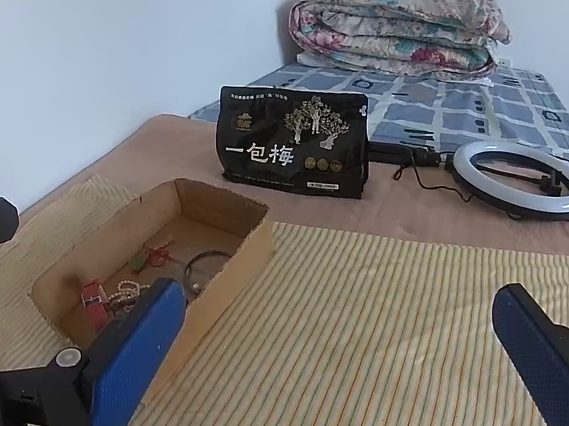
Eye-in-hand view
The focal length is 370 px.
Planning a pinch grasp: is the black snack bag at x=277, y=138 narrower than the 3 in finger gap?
no
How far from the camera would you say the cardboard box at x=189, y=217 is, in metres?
0.487 m.
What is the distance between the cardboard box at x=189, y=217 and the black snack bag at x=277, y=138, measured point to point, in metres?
Around 0.175 m.
